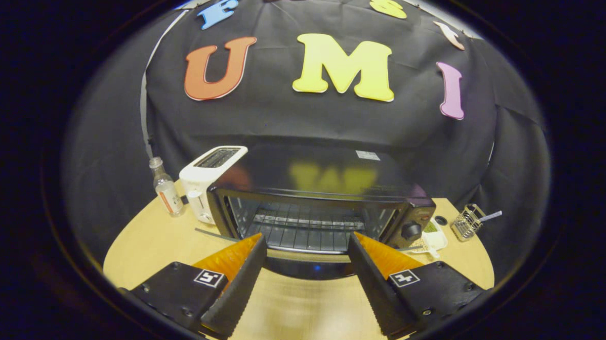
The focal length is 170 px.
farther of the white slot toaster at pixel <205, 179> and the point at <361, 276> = the white slot toaster at pixel <205, 179>
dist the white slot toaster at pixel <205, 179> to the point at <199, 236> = 145 millimeters
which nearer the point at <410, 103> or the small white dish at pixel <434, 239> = the small white dish at pixel <434, 239>
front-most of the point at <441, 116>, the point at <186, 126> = the point at <441, 116>
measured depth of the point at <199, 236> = 263 millimeters
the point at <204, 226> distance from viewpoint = 292 millimeters
